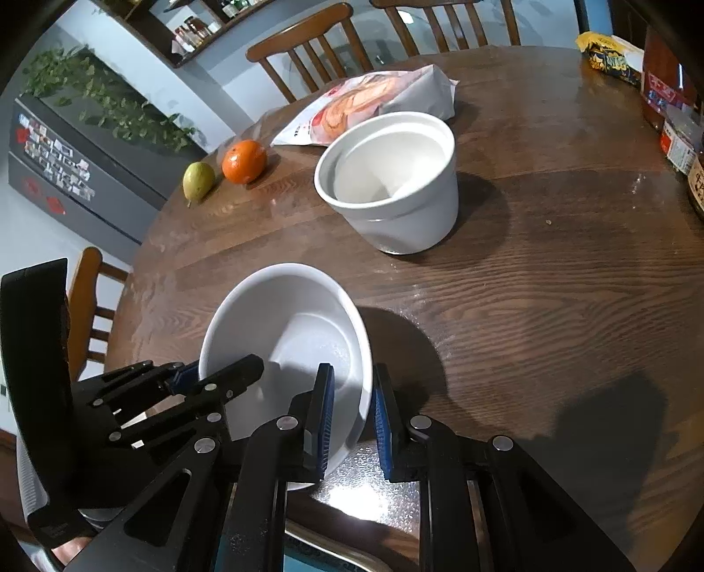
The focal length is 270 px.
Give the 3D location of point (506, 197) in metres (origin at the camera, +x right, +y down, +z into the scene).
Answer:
(0.110, -0.073, 0.157)

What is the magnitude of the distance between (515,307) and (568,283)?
1.56 inches

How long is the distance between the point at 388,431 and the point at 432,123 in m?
0.158

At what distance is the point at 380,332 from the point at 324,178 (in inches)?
3.94

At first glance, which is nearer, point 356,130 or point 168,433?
point 168,433

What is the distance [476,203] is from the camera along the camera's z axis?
166 mm

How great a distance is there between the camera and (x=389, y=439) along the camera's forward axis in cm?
7.4

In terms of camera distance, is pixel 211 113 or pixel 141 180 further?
pixel 211 113

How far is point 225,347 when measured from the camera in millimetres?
163

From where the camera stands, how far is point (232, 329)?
0.536 ft

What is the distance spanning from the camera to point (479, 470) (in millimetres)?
62

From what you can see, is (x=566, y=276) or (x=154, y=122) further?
(x=154, y=122)

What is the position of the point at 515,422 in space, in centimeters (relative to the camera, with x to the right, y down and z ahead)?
(8.5, 6.3, 11.1)

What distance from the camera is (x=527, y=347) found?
4.80 inches

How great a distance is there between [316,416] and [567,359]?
13.1 cm

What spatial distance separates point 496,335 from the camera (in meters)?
0.133

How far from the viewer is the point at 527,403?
11.2 cm
